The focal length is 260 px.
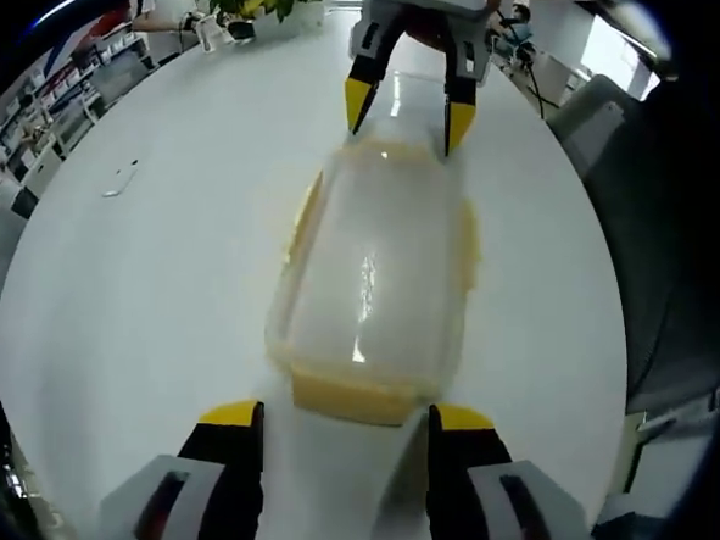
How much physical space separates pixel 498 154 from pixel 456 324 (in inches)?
7.82

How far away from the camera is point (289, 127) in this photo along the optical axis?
23.2 centimetres

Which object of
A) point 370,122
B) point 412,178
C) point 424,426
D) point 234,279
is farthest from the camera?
point 370,122

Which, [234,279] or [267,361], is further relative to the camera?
[234,279]

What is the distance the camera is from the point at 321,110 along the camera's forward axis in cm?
24.8

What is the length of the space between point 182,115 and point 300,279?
0.363m

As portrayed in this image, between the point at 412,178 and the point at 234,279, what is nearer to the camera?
the point at 234,279

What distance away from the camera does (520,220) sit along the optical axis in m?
0.187

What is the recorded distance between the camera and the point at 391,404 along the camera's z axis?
0.391 feet

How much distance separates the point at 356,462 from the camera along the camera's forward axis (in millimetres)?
110

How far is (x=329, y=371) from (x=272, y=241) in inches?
3.68

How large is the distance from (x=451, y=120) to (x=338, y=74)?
0.248 m

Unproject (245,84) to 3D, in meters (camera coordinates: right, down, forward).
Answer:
(-0.176, -0.300, 0.303)

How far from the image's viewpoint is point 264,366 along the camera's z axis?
0.434ft

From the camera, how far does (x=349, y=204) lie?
18.3cm

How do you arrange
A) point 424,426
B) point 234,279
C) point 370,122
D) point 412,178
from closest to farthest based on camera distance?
point 424,426 < point 234,279 < point 412,178 < point 370,122

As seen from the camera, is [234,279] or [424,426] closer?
[424,426]

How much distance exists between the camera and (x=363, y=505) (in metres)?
0.098

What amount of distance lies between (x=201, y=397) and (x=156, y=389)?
41 mm

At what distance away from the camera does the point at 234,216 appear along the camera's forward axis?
0.587 ft

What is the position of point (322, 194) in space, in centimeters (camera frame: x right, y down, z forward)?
(-2.8, -5.7, 18.7)

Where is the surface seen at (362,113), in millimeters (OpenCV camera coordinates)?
(3, -126, 181)

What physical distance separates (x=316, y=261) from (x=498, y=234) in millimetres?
138
